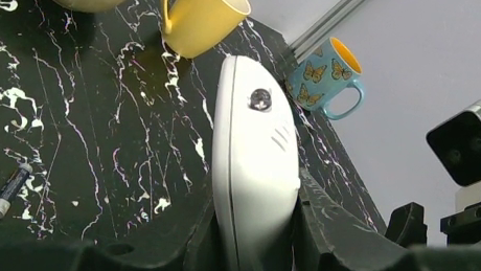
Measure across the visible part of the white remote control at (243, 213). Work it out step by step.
Real size ≈ 1.9 cm
Opposite edges: (215, 213), (293, 213)
Size in pixels = 293 − 215 = 78 px
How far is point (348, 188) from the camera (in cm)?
68.1
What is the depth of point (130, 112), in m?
0.411
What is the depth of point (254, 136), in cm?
8.8
